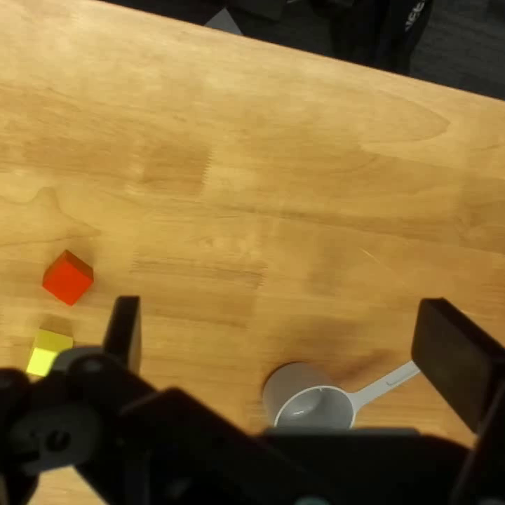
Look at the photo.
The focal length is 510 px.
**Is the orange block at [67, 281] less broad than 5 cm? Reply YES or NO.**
YES

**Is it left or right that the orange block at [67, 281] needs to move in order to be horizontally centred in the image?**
Right

